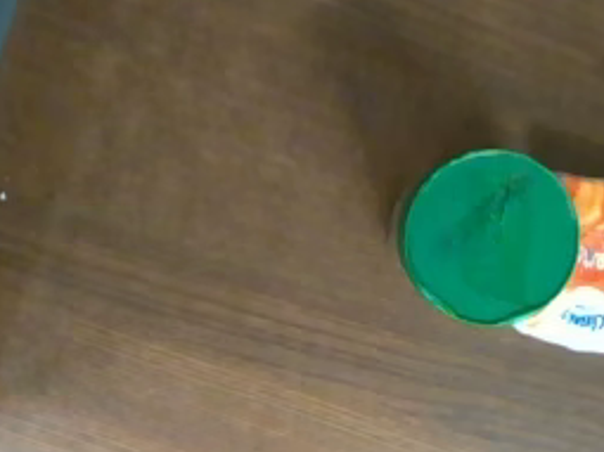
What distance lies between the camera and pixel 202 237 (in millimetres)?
374

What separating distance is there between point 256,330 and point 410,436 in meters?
0.090

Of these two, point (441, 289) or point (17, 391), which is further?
point (17, 391)

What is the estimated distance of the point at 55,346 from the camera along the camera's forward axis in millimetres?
380

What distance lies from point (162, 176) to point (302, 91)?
0.078 m

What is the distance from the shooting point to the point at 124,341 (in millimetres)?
378

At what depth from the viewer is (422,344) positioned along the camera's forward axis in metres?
0.367

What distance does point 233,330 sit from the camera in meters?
0.374

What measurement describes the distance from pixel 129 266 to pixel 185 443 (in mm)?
89

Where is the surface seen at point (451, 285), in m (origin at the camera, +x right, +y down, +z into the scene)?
(0.055, 0.022, 0.281)

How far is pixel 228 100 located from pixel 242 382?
0.135m

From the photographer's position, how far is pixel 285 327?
1.220 ft

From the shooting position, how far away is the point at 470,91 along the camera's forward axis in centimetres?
36.3

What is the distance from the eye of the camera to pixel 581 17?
35.8 cm

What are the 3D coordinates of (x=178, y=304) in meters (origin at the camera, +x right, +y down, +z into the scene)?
(-0.058, 0.037, 0.375)

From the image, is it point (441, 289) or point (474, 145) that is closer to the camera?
point (441, 289)

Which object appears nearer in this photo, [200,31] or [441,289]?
[441,289]

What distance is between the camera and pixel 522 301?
0.277m

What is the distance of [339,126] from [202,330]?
0.117 m

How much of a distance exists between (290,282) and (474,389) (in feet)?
0.337

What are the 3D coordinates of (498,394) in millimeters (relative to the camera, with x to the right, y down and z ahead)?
(95, 81, 365)
